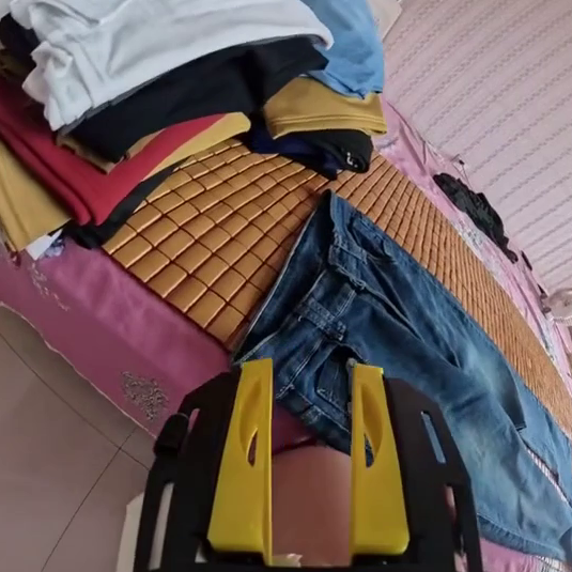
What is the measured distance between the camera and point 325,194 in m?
0.524

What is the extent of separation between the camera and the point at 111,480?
0.523m

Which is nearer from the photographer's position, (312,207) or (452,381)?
(452,381)

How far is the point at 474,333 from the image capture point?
53.2 cm

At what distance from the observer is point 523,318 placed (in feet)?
3.036

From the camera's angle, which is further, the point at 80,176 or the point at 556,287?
the point at 556,287

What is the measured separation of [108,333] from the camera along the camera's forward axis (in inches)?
11.33

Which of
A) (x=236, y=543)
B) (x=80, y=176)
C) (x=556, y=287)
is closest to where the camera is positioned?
(x=236, y=543)

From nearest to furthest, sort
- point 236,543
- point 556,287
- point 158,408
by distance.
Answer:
point 236,543 < point 158,408 < point 556,287

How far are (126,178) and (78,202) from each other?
0.156 ft

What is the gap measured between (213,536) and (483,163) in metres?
2.245

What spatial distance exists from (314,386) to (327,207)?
31.5cm

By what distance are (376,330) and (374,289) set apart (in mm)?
76

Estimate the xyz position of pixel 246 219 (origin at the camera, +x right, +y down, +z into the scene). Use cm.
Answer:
(-5.2, -8.7, 39.6)

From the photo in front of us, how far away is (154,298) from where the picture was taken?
0.279 meters

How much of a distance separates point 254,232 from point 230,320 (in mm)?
137

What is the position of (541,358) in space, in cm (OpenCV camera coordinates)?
(95.8, 21.8, 84.9)

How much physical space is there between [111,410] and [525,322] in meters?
1.379

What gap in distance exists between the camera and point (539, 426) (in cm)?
56.0

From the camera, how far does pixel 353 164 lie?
0.567 metres

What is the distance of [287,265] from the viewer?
0.368 meters

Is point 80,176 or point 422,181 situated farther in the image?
point 422,181

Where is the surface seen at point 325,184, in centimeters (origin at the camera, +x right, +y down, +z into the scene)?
(7.1, -19.7, 57.0)
